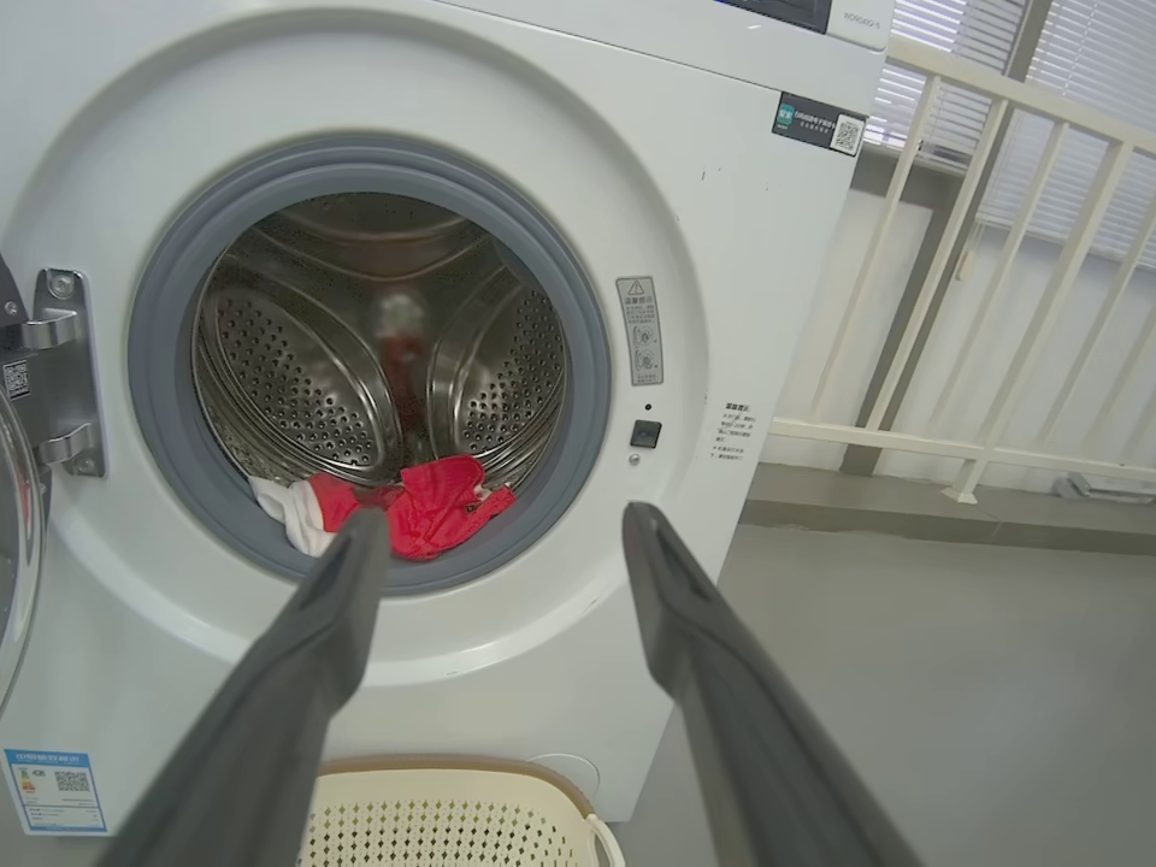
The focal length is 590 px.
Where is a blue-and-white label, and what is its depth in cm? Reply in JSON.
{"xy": [49, 774], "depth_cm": 48.5}
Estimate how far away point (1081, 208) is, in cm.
137.4
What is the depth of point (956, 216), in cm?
137.9
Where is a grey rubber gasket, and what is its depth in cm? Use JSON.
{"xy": [323, 166], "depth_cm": 35.5}
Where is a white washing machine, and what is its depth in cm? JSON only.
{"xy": [520, 182], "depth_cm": 37.6}
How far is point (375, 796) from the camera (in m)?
0.529
